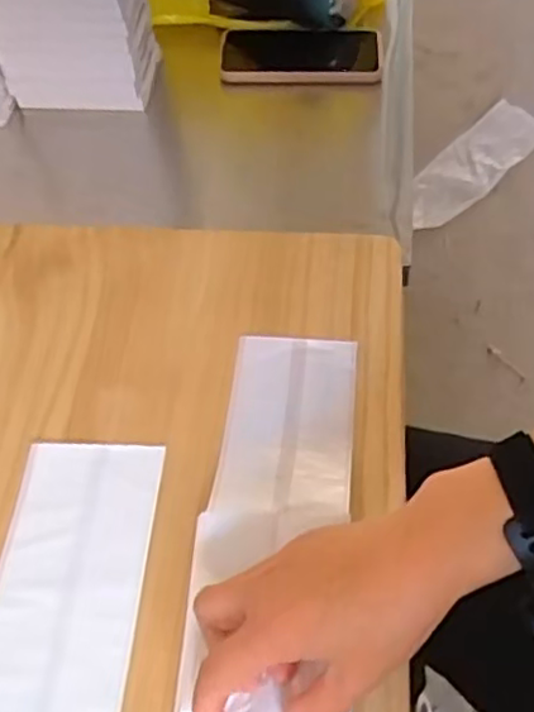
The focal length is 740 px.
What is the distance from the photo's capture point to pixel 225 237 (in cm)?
55.3

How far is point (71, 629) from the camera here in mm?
414

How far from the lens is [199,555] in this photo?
41.9cm

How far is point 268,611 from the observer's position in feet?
1.127

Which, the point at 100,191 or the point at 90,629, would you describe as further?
the point at 100,191

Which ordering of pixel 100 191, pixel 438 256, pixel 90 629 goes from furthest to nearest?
1. pixel 438 256
2. pixel 100 191
3. pixel 90 629

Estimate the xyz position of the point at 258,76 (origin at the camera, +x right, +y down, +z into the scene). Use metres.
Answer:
(-0.008, -0.284, 0.726)

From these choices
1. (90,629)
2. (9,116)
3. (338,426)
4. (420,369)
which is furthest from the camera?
(420,369)

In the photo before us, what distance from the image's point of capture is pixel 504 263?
1212mm

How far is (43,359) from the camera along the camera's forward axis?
0.516 metres

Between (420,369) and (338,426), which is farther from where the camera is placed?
(420,369)

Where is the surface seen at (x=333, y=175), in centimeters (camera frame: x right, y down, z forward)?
(7.7, -20.9, 82.8)

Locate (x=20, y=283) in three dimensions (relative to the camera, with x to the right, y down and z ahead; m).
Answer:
(-0.177, -0.054, 0.548)

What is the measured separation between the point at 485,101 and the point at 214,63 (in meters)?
0.921

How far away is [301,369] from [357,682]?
0.204 metres

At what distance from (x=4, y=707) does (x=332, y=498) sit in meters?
0.191

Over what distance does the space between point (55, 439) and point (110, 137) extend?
417 millimetres

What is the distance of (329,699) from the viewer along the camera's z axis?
344mm

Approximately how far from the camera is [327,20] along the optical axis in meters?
0.761

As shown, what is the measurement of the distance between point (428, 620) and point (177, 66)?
625 mm

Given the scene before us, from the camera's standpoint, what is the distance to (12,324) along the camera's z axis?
532mm

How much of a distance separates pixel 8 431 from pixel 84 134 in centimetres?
40.0

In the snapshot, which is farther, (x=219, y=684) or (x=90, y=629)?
(x=90, y=629)
